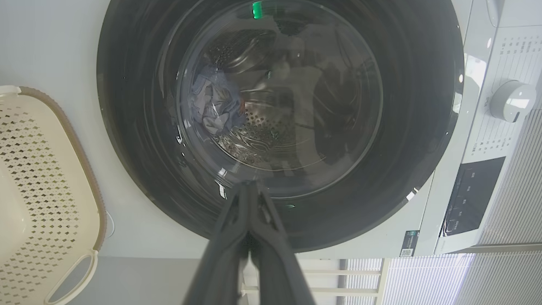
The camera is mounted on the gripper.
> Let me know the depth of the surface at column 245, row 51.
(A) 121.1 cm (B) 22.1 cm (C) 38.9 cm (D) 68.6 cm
C
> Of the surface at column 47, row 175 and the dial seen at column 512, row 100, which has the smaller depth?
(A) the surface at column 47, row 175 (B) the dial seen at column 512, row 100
B
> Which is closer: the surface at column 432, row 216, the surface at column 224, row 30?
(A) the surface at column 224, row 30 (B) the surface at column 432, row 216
A
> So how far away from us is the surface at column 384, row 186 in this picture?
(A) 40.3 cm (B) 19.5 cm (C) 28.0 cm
A
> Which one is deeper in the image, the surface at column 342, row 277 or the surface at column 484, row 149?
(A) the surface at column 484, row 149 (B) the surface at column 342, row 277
B
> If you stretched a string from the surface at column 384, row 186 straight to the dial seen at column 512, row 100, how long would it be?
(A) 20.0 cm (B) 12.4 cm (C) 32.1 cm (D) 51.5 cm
A
